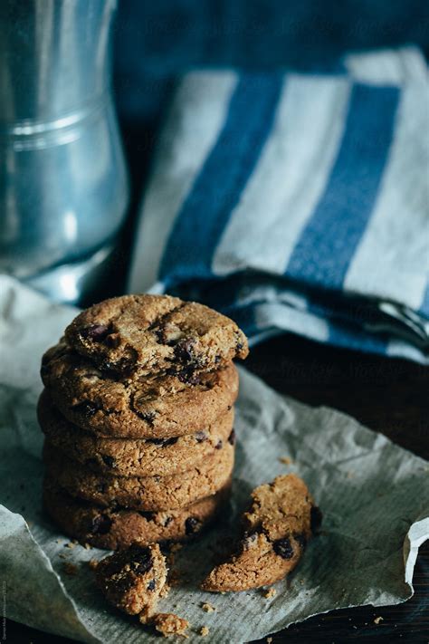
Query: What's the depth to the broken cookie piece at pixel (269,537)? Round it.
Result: 47 cm
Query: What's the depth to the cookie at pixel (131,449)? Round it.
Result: 46 cm
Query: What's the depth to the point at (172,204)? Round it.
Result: 62 cm
